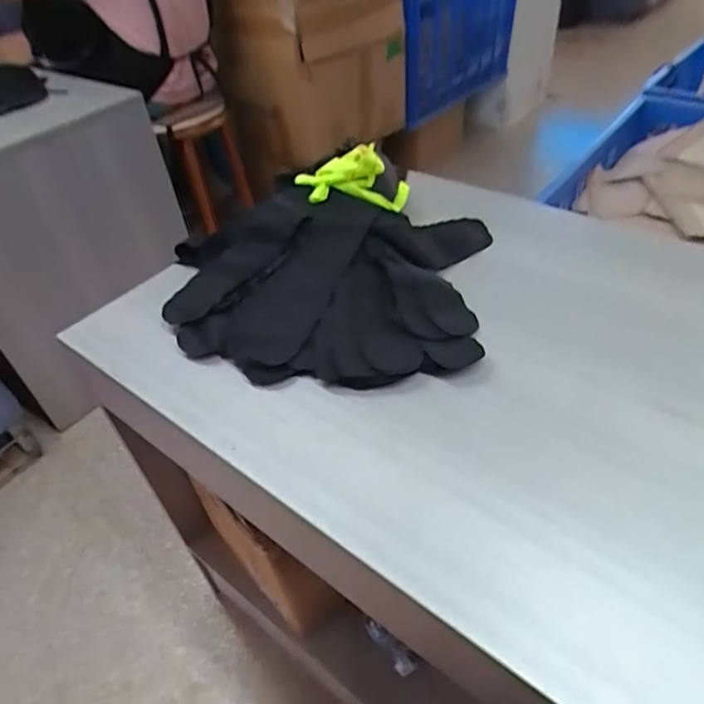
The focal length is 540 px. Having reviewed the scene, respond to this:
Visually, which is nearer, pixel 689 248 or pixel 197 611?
pixel 689 248

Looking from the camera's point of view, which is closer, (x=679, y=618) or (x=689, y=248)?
(x=679, y=618)

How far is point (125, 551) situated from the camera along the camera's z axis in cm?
123.8

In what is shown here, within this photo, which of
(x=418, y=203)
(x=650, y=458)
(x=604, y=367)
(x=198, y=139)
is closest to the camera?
(x=650, y=458)

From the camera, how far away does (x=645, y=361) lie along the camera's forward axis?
590 millimetres

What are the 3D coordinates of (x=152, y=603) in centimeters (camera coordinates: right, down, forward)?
(-42.5, 53.5, 115.3)

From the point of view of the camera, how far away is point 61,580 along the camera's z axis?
3.974ft

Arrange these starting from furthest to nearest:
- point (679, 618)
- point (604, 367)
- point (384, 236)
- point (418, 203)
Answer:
point (418, 203) > point (384, 236) > point (604, 367) > point (679, 618)

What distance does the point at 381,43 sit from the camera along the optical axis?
1.745m

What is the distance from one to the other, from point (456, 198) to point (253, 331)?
1.197ft

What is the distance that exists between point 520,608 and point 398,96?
1.974 metres

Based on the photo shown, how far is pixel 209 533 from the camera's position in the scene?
0.878 m

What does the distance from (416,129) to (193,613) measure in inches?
68.88

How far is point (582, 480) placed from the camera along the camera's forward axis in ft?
1.532

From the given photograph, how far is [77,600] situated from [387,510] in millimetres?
1024

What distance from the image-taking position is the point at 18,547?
126.4 cm

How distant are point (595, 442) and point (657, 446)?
0.185ft

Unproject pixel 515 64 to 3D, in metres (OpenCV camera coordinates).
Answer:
(0.759, -1.339, 2.519)

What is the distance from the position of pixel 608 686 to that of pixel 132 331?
60.0 cm

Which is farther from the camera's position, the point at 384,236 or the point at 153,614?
the point at 153,614

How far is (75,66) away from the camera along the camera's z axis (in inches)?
61.88

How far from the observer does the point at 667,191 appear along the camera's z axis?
4.273 ft

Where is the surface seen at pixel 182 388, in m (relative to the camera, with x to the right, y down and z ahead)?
(-0.187, 0.040, 0.595)
